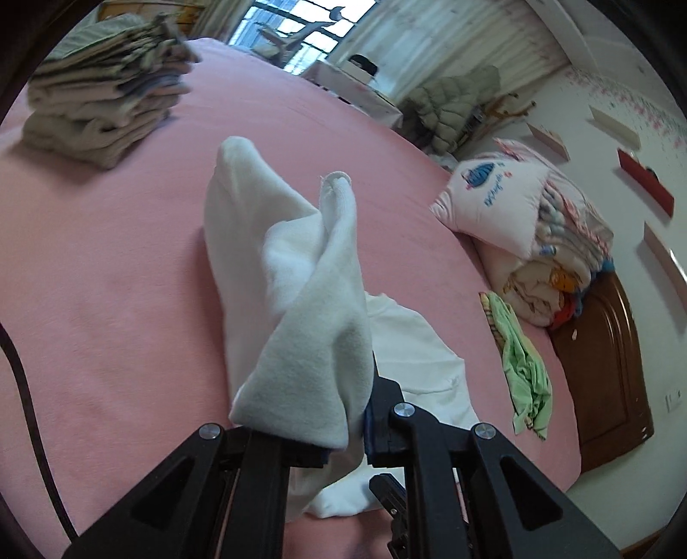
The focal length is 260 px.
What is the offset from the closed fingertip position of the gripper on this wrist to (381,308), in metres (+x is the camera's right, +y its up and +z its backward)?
(0.052, 0.013, -0.219)

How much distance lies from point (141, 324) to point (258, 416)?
0.17 metres

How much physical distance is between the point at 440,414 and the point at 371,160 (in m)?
0.69

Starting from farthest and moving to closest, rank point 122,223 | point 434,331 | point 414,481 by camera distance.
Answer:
point 434,331
point 122,223
point 414,481

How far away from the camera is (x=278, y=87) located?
70.3 centimetres

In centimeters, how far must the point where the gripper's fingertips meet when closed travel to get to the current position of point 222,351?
12.1

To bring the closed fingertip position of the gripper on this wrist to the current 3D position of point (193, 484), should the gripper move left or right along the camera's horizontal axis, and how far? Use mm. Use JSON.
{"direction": "left", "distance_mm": 35}

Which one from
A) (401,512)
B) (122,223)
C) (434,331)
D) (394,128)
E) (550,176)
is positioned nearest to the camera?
(401,512)

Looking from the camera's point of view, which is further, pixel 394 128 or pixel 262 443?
pixel 394 128

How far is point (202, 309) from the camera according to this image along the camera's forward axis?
20.6cm

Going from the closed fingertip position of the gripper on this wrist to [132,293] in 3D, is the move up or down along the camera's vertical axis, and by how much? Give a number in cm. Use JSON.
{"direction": "up", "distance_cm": 3.3}

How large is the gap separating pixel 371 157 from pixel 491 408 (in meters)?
0.74

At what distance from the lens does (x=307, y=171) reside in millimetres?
456

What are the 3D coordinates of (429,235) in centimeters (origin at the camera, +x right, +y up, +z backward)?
(23.2, 15.0, -66.6)

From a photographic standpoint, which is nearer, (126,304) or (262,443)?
(262,443)

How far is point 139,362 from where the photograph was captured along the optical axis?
0.487 ft

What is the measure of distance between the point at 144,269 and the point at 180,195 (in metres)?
0.12

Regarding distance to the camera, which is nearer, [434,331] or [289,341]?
[289,341]

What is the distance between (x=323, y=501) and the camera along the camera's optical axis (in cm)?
15.9

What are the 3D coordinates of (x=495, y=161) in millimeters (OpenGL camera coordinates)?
(531, 452, -722)

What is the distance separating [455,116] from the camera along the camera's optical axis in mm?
1474

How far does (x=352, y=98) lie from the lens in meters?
1.32

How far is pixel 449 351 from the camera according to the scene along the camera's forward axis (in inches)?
15.96

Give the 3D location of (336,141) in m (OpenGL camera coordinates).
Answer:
(-0.016, 0.419, -0.651)

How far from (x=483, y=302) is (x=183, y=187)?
72.4 centimetres

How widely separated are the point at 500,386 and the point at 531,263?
0.51 meters

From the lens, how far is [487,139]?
1.79 m
